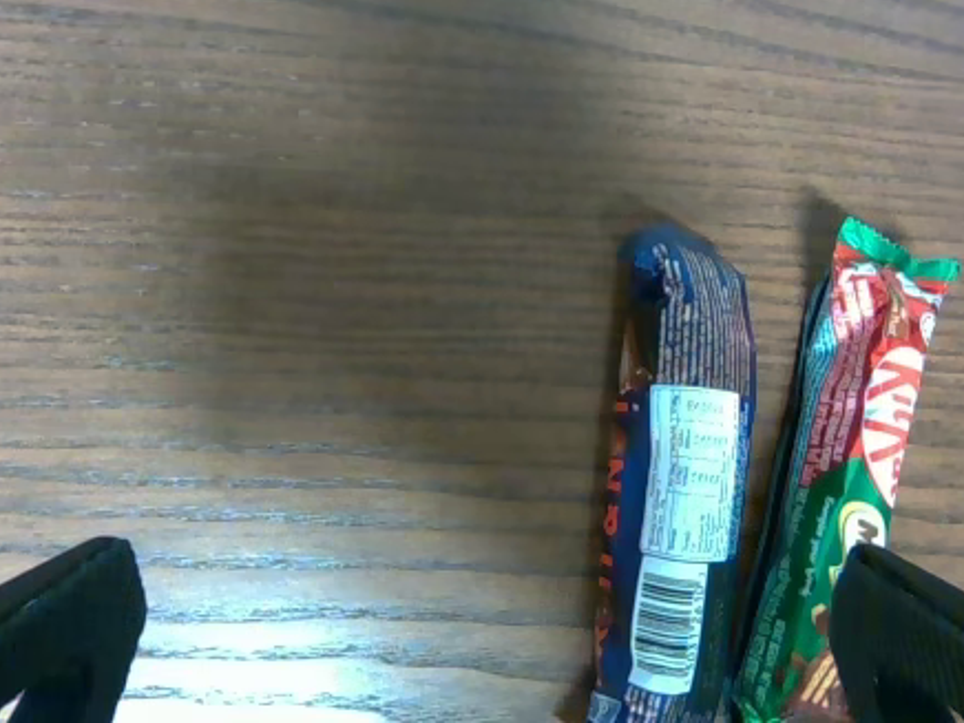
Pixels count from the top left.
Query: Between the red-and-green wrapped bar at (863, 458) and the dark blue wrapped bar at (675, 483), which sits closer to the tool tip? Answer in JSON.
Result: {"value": "dark blue wrapped bar"}
